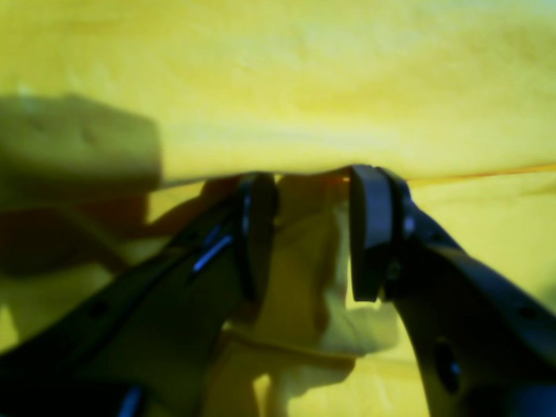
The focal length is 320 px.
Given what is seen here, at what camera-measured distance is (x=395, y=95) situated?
0.124m

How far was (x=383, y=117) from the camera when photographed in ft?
0.400

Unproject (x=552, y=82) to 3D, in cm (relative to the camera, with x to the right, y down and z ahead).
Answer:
(12.4, -5.7, 12.6)

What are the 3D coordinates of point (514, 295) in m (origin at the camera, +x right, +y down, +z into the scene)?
(0.047, 0.017, 0.056)

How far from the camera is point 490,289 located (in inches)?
2.27

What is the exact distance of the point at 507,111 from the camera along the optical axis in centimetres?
12.6

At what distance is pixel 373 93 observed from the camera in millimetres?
123

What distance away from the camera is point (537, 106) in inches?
4.94

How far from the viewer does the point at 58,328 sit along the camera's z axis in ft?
0.195

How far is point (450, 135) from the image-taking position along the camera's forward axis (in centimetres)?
12.3

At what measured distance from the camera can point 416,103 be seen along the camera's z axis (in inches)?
4.89

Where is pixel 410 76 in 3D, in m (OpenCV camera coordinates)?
(0.055, -0.055, 0.125)
